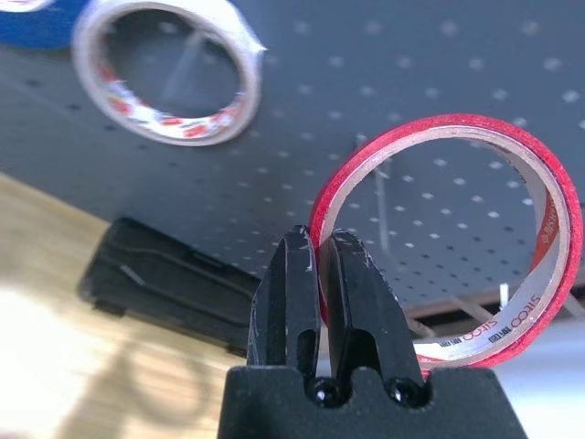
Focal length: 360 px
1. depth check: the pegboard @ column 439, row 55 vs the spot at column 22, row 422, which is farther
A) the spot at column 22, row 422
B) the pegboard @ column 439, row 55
A) the spot at column 22, row 422
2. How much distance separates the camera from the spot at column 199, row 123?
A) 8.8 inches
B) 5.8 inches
A) 8.8 inches
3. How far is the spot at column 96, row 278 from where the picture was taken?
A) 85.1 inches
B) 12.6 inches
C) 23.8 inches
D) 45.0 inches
B) 12.6 inches
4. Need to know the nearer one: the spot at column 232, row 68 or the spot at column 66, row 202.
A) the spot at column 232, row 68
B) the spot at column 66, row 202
A) the spot at column 232, row 68
